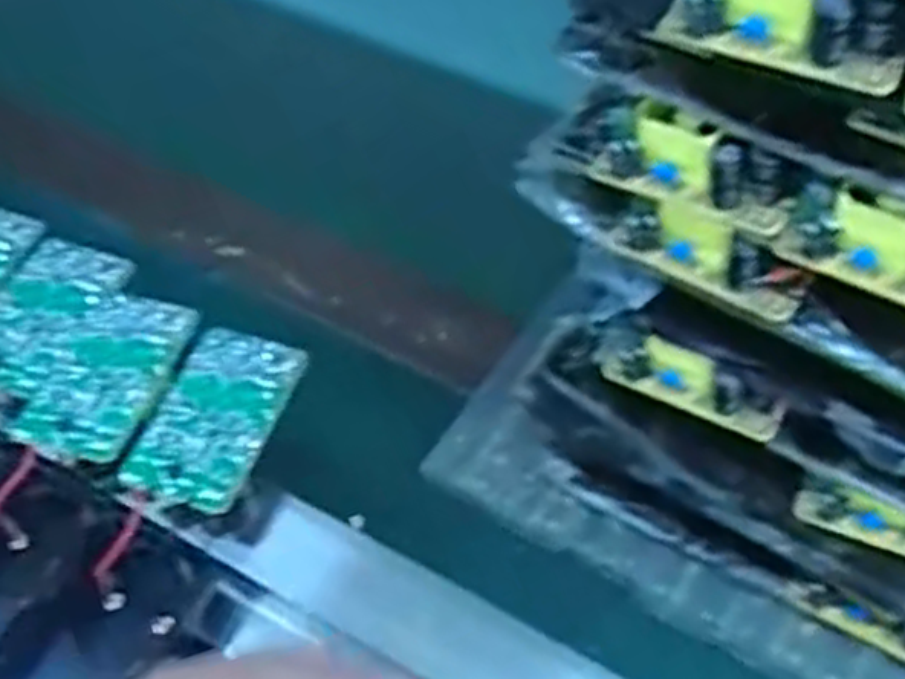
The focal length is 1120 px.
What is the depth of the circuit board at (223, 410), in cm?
37.4
